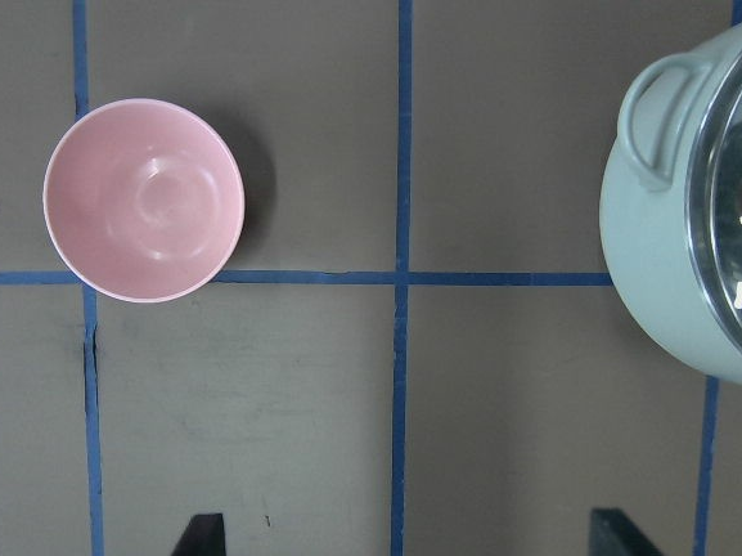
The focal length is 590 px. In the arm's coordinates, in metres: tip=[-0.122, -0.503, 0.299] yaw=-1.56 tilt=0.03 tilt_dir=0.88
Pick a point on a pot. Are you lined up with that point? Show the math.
Pot: at (682, 192)
Spot straight below the gripper: (381, 352)
Error right in the picture ≈ 0.157 m
Error up in the picture ≈ 0.105 m
Picture right, in the arm's axes = (cos(yaw), sin(yaw)) = (cos(-1.56), sin(-1.56)) = (0.011, -1.000)
Picture up, in the arm's axes = (-sin(yaw), cos(yaw)) = (1.000, 0.011)
Move = error right × picture right + error up × picture up = 0.157 × (0.011, -1.000) + 0.105 × (1.000, 0.011) = (0.107, -0.156) m
Goal = tip + move = (-0.122, -0.503) + (0.107, -0.156) = (-0.015, -0.659) m
Distance to move = √(0.107² + (-0.156)²) = 0.189 m
Lined up (within 0.02 m)? 0.189 ≥ 0.02, so no
